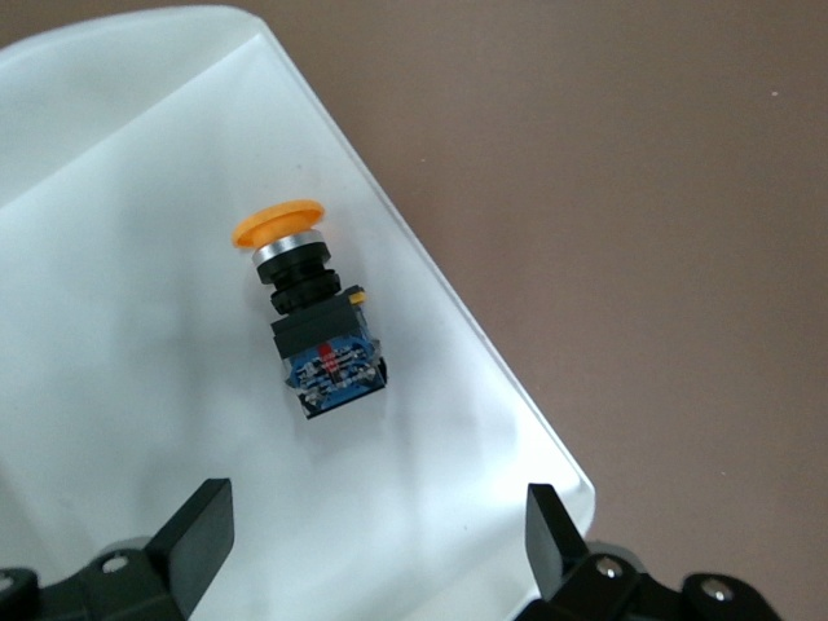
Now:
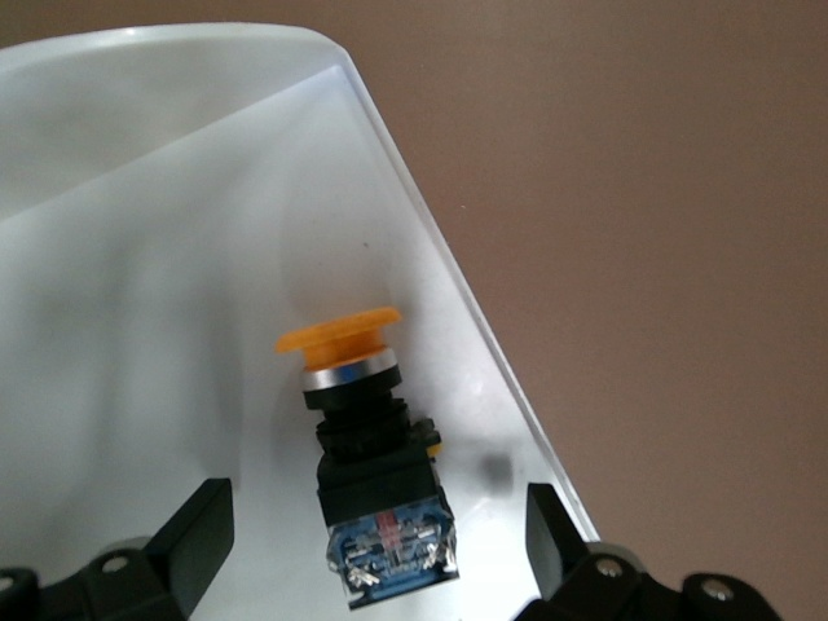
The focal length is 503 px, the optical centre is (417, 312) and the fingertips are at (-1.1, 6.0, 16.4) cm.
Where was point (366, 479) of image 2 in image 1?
[306, 321]
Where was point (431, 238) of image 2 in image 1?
[347, 154]
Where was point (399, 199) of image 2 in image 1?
[320, 128]
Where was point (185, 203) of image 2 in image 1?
[156, 158]
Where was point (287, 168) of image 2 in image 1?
[230, 119]
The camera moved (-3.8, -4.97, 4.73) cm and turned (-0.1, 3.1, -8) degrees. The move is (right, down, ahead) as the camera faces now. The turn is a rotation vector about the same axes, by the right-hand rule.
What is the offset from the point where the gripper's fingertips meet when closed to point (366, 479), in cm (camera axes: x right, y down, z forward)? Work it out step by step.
Match in image 1: (306, 321)
Lens distortion: small
Corrected for the turn = (306, 321) rotated by (0.1, -3.1, 8) degrees = (277, 303)
Parallax in y = 303 - 479 = -176 px
Pixels from centre = 303 - 312 = -9 px
Depth = (focal length * move down - pixels from centre * move ahead) / parallax = (503 * (-4.97) - (-9) * 4.73) / (-176) = (-2499.91 - (-42.57)) / (-176) = -2457.34 / (-176) = 14.0 cm
Right of the camera = (x - centre x) * depth / focal length = (366 - 417) * 14.0 / 503 = -1.4 cm
Down from the camera = (y - centre y) * depth / focal length = (479 - 312) * 14.0 / 503 = 4.6 cm
From the fingertips = (right, down, depth) - fingertips = (-1.4, 4.6, 14.0) - (-1.1, 6.0, 16.4) = (-0.3, -1.4, -2.4) cm
Would the fingertips close on that exact spot? maybe
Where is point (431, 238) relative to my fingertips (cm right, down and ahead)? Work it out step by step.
Match in image 1: (347, 154)
Lens distortion: small
Corrected for the turn = (347, 154) rotated by (0.1, -3.1, 8) degrees = (342, 142)
Parallax in y = 142 - 238 = -96 px
Pixels from centre = 142 - 312 = -170 px
Depth = (focal length * move down - pixels from centre * move ahead) / parallax = (503 * (-4.97) - (-170) * 4.73) / (-96) = (-2499.91 - (-804.1)) / (-96) = -1695.81 / (-96) = 17.7 cm
Right of the camera = (x - centre x) * depth / focal length = (431 - 417) * 17.7 / 503 = 0.5 cm
Down from the camera = (y - centre y) * depth / focal length = (238 - 312) * 17.7 / 503 = -2.6 cm
From the fingertips = (right, down, depth) - fingertips = (0.5, -2.6, 17.7) - (-1.1, 6.0, 16.4) = (1.6, -8.6, 1.3) cm
Would the fingertips close on that exact spot? no
